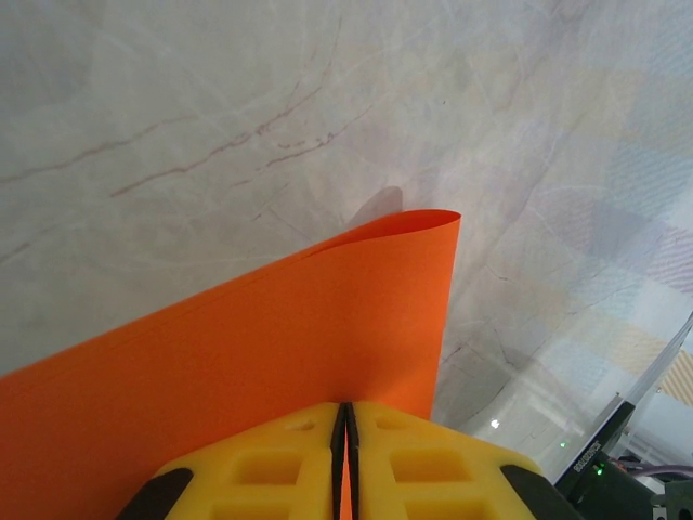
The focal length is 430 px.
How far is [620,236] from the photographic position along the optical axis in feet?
0.57

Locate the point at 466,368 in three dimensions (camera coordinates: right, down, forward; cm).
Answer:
(3.8, 3.3, 12.9)

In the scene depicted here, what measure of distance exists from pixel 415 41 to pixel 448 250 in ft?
0.14

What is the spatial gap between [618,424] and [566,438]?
0.17 meters

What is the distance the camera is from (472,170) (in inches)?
3.41

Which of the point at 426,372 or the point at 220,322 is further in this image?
the point at 426,372

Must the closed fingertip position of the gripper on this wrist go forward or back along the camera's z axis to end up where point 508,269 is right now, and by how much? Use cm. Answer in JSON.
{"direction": "forward", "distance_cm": 2.5}

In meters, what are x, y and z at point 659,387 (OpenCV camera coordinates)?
(0.489, 0.192, 0.643)

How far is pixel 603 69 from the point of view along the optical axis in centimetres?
10.4

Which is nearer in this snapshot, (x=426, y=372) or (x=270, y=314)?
(x=270, y=314)

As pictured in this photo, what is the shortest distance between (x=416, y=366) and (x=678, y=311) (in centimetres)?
43.3

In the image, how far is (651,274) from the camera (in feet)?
0.82

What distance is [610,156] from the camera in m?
0.13

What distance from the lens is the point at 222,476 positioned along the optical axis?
62 mm

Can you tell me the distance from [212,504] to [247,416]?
18mm

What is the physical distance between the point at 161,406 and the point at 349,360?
1.42 inches

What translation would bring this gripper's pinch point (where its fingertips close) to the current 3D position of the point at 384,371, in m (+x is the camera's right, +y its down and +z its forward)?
(0.009, -0.011, 0.001)

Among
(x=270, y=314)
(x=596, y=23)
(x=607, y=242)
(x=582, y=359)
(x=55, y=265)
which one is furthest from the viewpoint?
(x=582, y=359)

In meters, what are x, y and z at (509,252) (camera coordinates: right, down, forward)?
(0.045, -0.002, 0.114)

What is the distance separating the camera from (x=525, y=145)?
3.76 inches

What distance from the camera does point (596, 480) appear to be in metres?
0.39

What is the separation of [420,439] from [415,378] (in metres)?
0.03

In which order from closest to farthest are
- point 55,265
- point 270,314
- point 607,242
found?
point 55,265, point 270,314, point 607,242

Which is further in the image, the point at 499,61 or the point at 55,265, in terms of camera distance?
the point at 499,61

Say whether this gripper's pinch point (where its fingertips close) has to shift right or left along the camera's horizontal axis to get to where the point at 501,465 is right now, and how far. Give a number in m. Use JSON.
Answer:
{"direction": "right", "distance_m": 0.023}

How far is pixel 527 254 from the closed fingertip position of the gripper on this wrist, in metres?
0.07

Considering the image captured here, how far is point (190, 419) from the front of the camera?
65 millimetres
